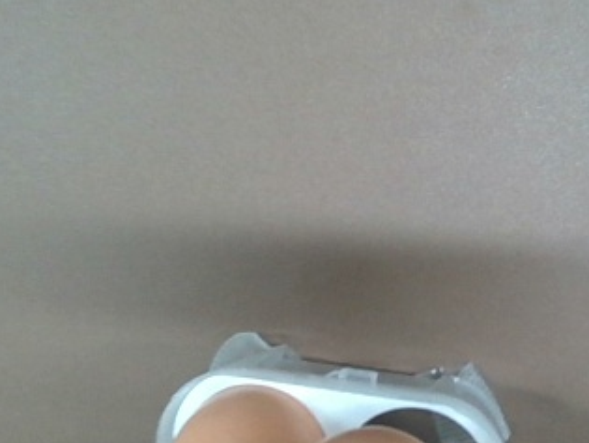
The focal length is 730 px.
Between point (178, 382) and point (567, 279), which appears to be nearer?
point (567, 279)

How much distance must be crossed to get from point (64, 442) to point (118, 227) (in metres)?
0.079

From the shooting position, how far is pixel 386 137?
0.229m

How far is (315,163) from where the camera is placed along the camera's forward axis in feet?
0.775

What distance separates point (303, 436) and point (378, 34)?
124 mm

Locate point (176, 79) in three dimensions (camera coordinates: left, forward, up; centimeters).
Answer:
(3.7, 24.8, 4.6)

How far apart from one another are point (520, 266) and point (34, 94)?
17.2cm

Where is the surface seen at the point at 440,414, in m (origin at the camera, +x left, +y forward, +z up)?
(-0.040, 0.191, -0.052)

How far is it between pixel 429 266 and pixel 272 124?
0.224 ft

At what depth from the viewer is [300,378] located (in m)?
0.202

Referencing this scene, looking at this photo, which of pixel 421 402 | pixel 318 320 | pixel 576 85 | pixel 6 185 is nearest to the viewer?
pixel 421 402

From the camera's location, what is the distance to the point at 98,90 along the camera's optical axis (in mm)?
256

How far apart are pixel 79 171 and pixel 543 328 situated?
0.533ft

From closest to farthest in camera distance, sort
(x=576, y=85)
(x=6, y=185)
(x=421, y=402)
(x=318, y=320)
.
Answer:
(x=421, y=402), (x=576, y=85), (x=318, y=320), (x=6, y=185)

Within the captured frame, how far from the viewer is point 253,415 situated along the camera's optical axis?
0.607 ft

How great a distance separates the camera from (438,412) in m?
0.191

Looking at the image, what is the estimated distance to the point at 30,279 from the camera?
266 millimetres

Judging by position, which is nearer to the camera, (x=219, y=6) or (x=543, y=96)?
(x=543, y=96)

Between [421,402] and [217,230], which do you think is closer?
[421,402]

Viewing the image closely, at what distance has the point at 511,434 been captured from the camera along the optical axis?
22.1 cm

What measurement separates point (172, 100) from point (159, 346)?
0.271 feet

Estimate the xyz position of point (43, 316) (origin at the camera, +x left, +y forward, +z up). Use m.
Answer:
(0.085, 0.266, -0.034)

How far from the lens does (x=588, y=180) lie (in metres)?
0.212
